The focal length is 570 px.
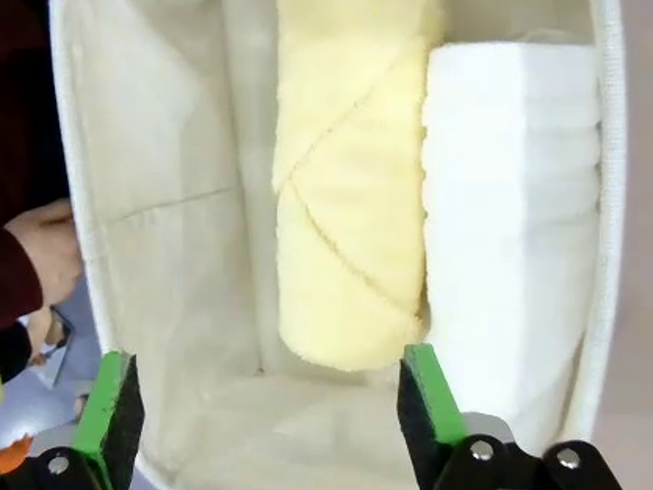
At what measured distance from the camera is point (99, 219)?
237 millimetres

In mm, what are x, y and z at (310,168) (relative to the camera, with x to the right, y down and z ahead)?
(-7, -37, 269)

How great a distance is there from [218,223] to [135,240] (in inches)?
2.69

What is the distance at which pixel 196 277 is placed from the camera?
1.046ft

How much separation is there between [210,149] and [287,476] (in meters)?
0.19

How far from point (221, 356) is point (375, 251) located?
0.13m

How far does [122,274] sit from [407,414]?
172 mm

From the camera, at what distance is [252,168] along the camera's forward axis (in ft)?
1.13

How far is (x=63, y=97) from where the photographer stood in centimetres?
21.8

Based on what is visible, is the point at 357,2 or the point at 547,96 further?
the point at 357,2

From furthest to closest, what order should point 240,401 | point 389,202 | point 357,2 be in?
point 240,401 > point 389,202 > point 357,2

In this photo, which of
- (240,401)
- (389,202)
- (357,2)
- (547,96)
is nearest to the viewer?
(547,96)

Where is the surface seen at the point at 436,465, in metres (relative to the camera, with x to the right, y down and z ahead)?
(0.023, 0.045, 0.110)

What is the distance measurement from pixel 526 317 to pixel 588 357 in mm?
51

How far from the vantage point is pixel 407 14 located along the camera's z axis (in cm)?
24.2

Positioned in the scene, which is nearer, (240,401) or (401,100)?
(401,100)

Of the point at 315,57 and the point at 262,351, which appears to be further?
the point at 262,351

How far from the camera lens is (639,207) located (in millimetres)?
281

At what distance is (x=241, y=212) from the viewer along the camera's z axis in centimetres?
35.1

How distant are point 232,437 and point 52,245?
272 mm

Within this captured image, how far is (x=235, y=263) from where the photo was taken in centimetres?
35.2

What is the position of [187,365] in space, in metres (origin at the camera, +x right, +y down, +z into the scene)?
(-0.079, 0.071, 0.317)

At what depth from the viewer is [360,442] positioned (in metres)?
0.31
